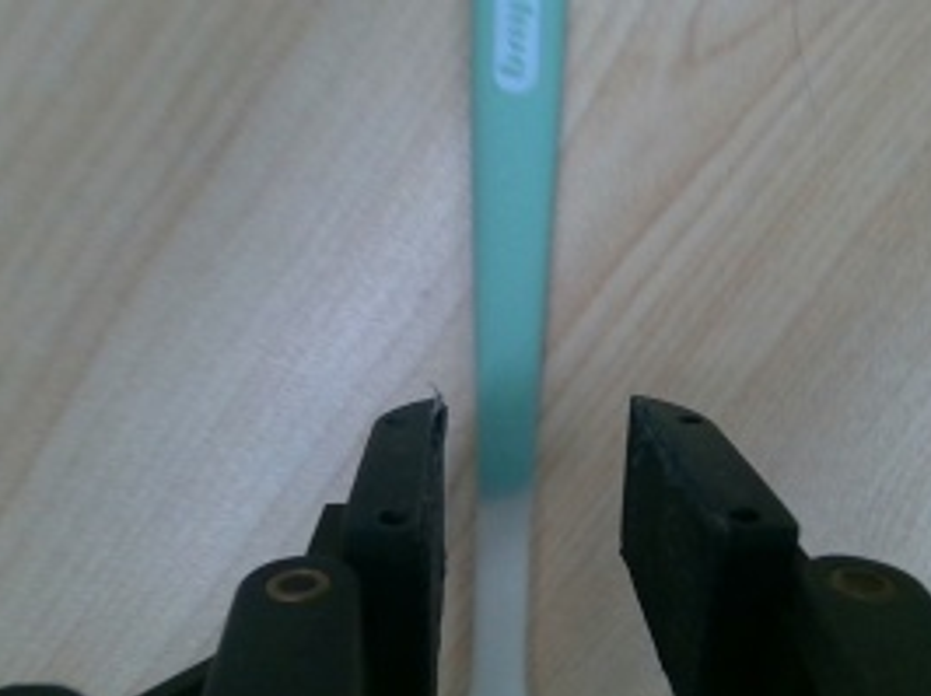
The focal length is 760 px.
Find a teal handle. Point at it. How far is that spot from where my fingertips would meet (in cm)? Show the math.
Where the fingertips would meet: pixel (523, 470), depth: about 11.4 cm
Teal handle: pixel (502, 316), depth: about 12.7 cm
Ahead = object depth - fingertip depth = 12.7 - 11.4 = 1.3 cm
Right of the fingertips: about -0.2 cm
Down from the fingertips: about -2.5 cm
Total distance = sqrt(ahead^2 + right^2 + down^2) = sqrt(1.3^2 + (-0.2)^2 + (-2.5)^2) = 2.8 cm
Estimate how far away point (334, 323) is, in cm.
13.1
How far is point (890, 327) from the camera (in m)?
0.126
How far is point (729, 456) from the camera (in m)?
0.085
